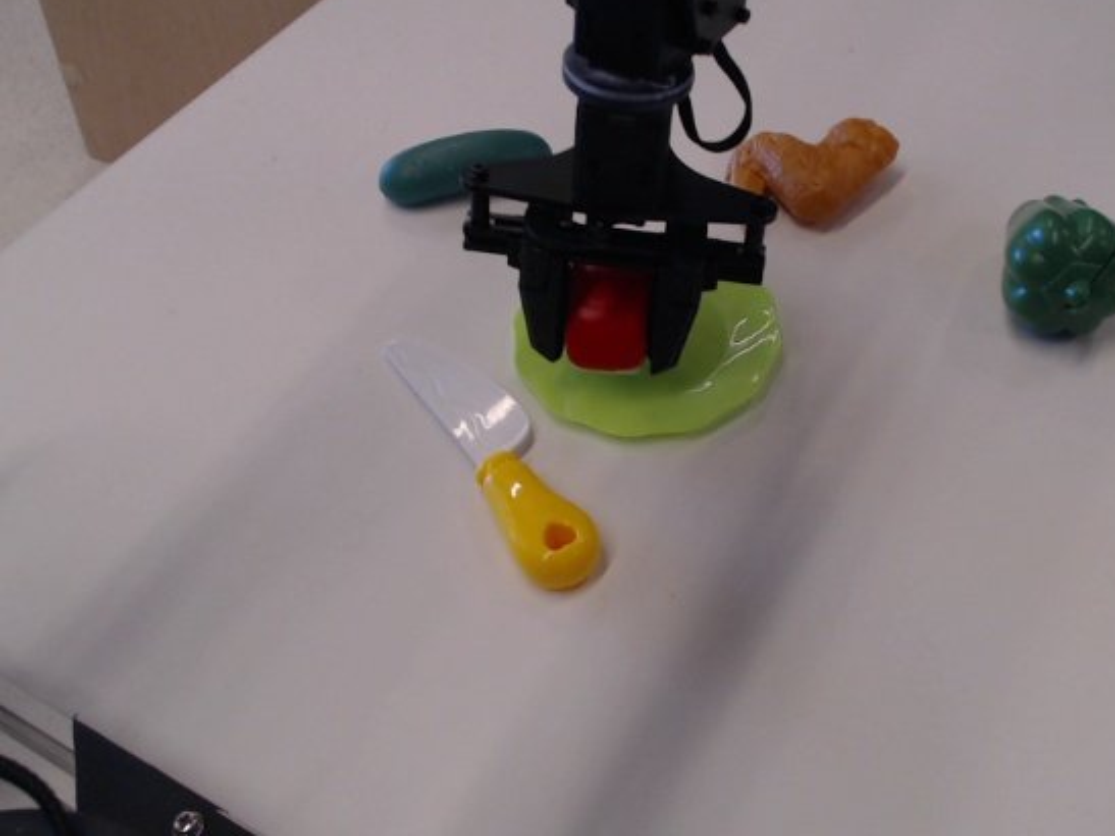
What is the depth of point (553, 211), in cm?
41.4
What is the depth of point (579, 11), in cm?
35.7
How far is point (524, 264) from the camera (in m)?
0.406
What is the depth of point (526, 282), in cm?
41.1
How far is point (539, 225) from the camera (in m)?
0.407
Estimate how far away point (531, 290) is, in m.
0.413
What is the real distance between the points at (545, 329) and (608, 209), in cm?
5.4
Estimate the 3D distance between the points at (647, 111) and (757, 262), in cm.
7.3
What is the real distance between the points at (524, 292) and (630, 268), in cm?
3.6
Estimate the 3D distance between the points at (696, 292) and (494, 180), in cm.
7.5
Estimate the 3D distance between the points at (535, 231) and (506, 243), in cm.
1.3
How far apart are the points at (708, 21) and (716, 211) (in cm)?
6.6
